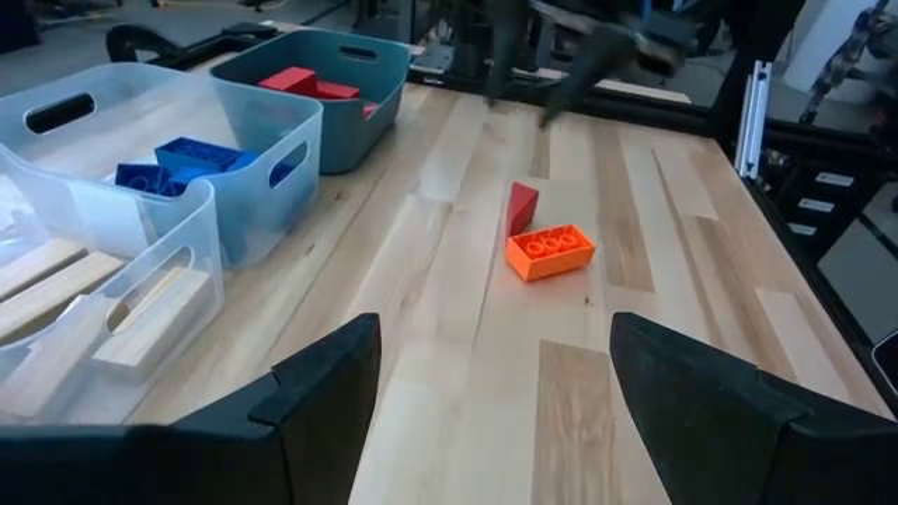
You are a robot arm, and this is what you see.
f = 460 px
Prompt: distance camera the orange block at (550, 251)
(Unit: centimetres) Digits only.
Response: 35.5

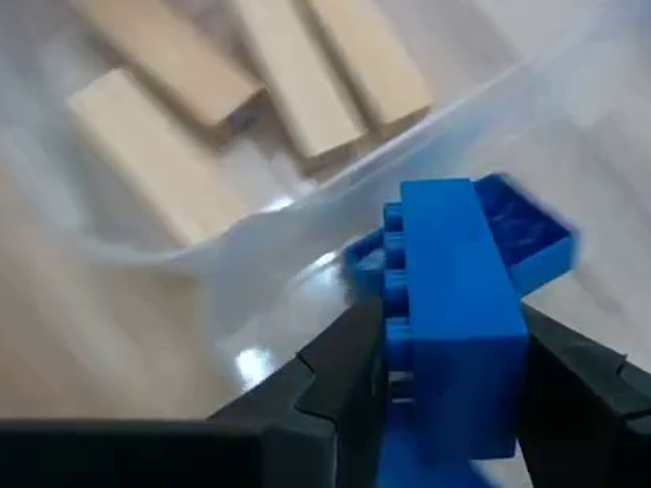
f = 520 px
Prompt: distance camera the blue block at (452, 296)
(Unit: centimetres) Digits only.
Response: 9.1

